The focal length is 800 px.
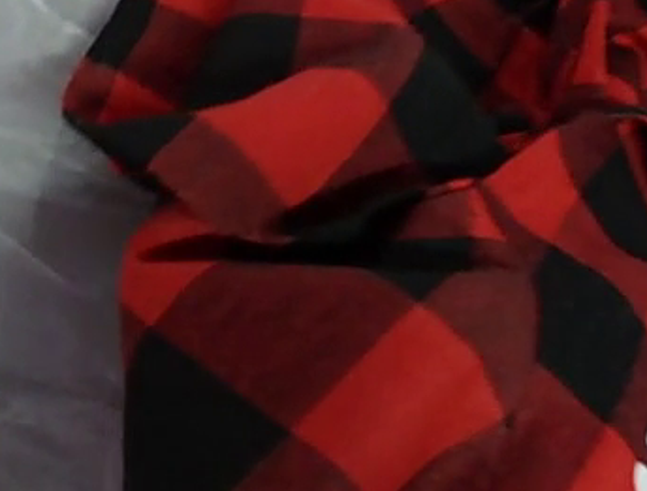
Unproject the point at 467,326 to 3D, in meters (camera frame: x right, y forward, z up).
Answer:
(0.031, 0.166, -0.017)

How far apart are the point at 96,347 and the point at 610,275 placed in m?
0.139

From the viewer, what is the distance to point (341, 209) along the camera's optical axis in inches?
7.41

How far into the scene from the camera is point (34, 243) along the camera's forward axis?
207mm

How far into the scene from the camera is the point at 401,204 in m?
0.192

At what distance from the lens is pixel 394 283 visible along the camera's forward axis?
16.6cm

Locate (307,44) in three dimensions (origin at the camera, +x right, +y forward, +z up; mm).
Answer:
(-4, 222, 57)

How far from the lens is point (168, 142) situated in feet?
0.552

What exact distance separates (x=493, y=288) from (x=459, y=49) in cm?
15.7

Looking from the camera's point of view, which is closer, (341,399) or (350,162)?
(341,399)

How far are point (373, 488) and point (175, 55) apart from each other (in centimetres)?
14.8

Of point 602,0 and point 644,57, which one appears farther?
point 644,57

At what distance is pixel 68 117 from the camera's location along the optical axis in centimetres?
21.0

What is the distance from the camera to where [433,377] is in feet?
0.518

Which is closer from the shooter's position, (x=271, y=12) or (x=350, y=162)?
(x=350, y=162)

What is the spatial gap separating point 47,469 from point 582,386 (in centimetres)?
13.3

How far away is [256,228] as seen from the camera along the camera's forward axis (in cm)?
17.4
